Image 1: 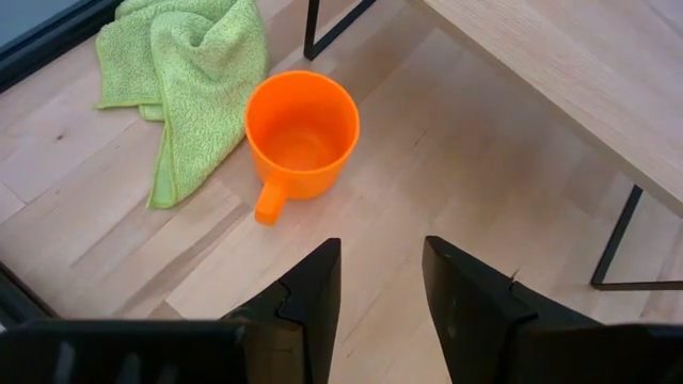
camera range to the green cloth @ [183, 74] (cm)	31.6
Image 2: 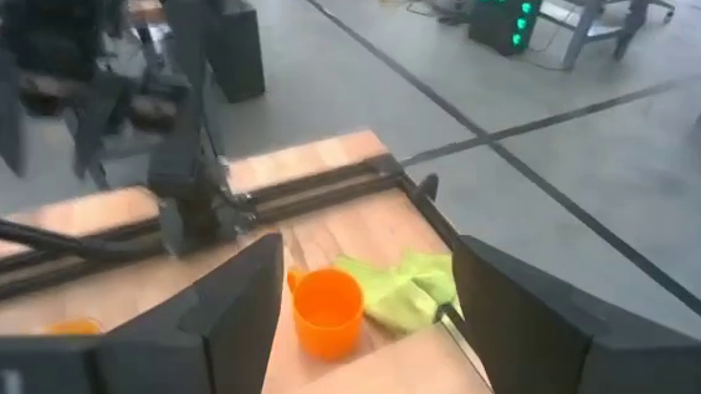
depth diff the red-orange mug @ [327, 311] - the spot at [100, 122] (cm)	29.5
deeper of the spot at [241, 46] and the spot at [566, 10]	spot at [566, 10]
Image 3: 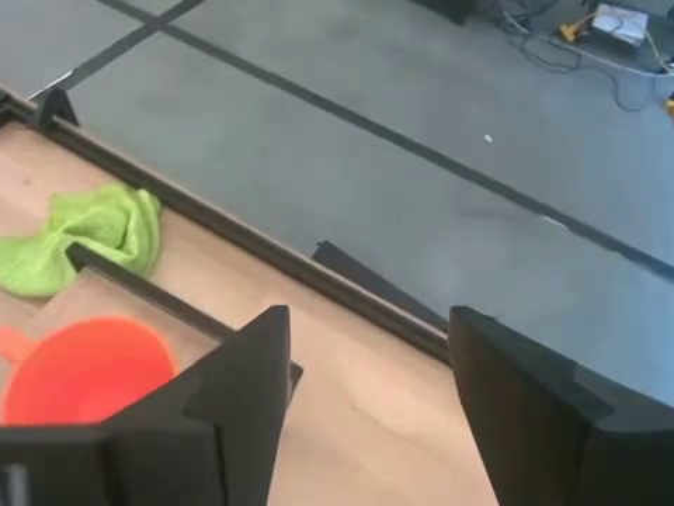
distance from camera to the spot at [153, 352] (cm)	25.8
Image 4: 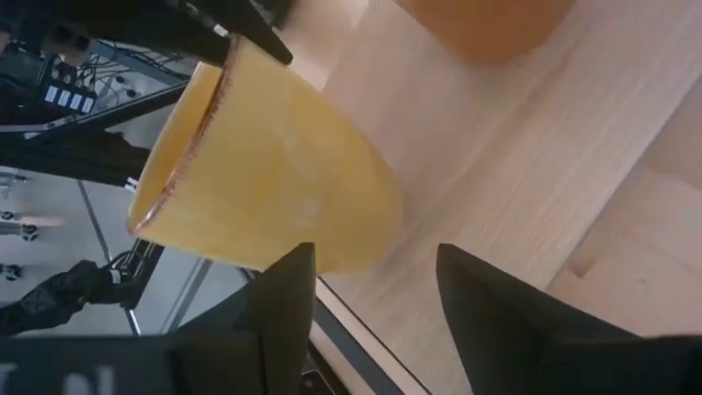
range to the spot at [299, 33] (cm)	53.6
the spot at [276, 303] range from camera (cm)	6.5
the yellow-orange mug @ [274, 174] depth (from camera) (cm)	13.0
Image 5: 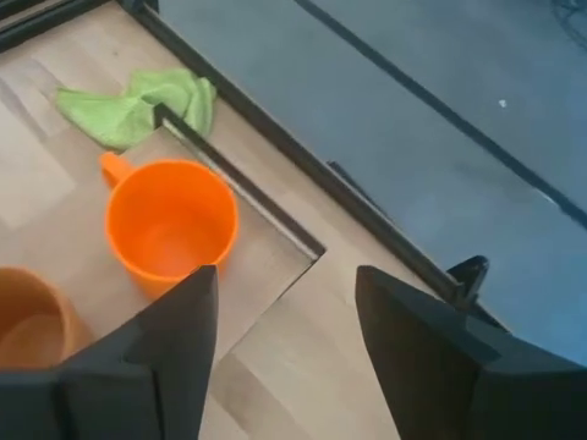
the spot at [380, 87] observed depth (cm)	198.8
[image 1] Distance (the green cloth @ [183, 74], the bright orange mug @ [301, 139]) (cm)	12.3
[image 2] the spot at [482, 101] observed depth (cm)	281.5
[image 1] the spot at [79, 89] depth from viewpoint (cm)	32.4
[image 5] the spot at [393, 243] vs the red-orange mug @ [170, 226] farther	spot at [393, 243]
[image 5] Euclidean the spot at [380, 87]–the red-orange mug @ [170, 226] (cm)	186.7
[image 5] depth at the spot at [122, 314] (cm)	30.5
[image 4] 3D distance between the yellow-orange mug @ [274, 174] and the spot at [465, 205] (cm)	10.7
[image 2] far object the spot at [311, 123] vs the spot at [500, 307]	spot at [311, 123]
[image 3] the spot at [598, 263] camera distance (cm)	187.9
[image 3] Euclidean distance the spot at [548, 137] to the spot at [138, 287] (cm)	237.7
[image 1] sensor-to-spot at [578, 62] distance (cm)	25.2
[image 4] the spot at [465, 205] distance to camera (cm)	18.9
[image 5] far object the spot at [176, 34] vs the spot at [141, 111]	spot at [176, 34]
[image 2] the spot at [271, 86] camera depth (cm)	283.2
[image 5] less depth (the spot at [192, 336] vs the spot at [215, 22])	spot at [192, 336]
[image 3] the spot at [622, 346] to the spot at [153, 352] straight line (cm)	184.1
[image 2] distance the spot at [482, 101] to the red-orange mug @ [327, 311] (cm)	258.3
